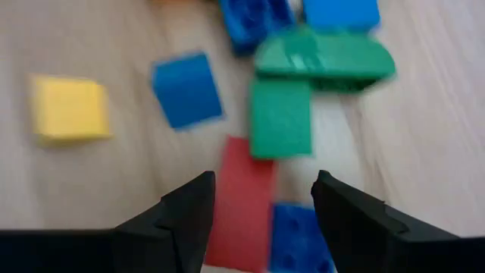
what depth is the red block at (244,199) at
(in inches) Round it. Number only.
4
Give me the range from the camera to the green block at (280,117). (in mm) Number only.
115
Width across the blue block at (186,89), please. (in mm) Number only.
31
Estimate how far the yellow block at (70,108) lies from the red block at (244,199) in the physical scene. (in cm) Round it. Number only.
10
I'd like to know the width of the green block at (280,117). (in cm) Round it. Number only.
3
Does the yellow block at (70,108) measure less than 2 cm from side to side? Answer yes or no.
no
